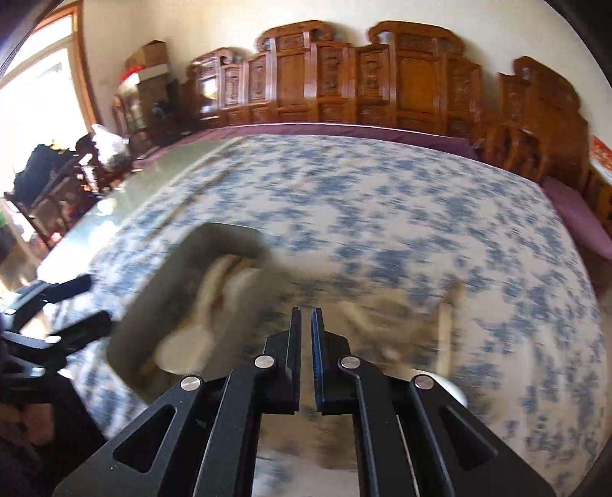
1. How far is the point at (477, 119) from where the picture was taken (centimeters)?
78.1 cm
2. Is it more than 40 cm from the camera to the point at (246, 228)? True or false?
False
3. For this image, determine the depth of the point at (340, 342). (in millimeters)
96 mm
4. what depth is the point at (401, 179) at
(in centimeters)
41.3 cm
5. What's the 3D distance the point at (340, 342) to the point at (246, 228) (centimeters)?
19.6 cm
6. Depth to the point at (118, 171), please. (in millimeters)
1282 mm
